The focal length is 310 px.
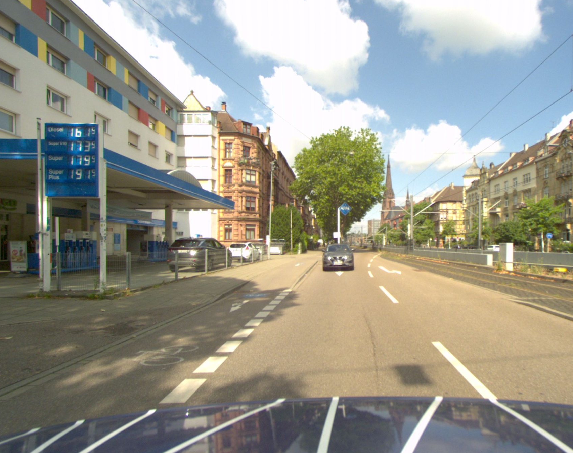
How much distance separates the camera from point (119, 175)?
1392 cm

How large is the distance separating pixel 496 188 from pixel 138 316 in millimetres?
73969

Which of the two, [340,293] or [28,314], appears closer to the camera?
[28,314]

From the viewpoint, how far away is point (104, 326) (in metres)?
6.64

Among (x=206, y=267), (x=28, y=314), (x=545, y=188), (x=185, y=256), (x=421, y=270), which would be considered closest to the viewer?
(x=28, y=314)

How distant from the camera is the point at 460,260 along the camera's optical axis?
64.1 ft

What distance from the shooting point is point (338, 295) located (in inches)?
373

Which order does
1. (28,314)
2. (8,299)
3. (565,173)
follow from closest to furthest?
(28,314)
(8,299)
(565,173)

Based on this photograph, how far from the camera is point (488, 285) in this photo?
32.2ft

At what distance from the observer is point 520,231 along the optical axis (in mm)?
45145

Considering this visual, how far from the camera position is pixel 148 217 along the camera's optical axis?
22.4m

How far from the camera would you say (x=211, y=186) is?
134ft

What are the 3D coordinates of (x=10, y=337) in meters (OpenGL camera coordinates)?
(-4.53, -1.90, -5.90)

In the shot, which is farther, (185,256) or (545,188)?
(545,188)

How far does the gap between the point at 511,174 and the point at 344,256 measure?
192 feet

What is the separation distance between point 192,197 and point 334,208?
37716mm

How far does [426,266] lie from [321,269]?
6684 millimetres

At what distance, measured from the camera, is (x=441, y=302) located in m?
7.39

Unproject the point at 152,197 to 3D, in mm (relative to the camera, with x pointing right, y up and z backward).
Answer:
(-8576, 1826, -22371)

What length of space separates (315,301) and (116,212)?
599 inches

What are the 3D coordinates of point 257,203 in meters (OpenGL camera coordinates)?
(-3.35, 2.91, -41.88)

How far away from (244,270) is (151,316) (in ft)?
31.4

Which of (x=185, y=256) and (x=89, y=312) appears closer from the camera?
(x=89, y=312)
